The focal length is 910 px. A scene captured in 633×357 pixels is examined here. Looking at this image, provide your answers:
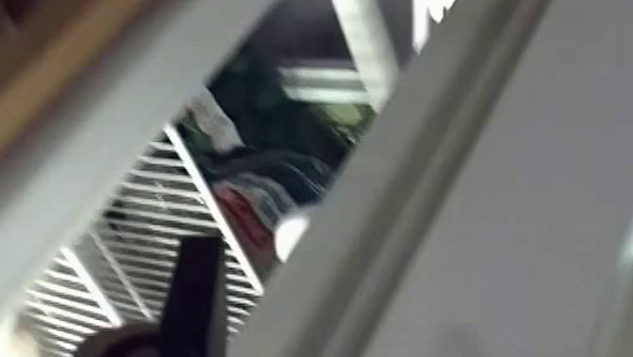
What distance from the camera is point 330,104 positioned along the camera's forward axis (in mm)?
1111

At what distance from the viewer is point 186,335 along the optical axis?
0.126 meters

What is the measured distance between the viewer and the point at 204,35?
42.6 centimetres

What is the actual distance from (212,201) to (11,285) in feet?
1.532

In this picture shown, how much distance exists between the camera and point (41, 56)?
0.427 metres

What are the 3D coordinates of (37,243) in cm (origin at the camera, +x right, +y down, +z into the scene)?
(-11.9, 2.8, 38.6)

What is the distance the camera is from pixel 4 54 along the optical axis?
1.429 ft

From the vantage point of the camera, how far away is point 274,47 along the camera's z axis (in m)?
1.115

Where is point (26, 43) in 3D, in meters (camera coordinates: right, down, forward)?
(-0.141, -0.065, 0.439)

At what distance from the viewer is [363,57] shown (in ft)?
3.367

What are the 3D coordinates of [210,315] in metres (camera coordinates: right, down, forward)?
(-0.015, 0.020, 0.129)

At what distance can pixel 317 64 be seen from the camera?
3.516 feet

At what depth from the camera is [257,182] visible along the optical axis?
114.4cm
